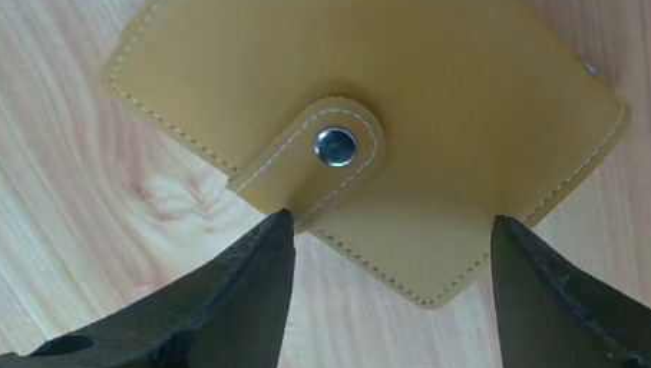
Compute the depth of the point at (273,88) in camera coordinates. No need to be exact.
6 inches.
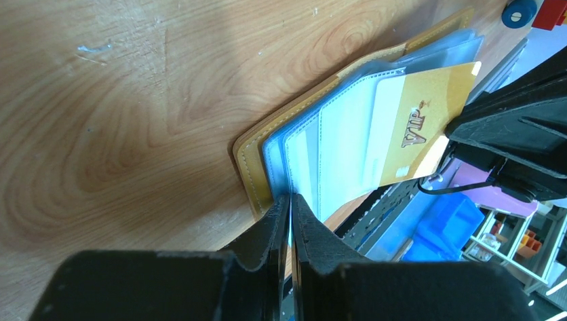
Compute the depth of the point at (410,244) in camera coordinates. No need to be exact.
29 inches.
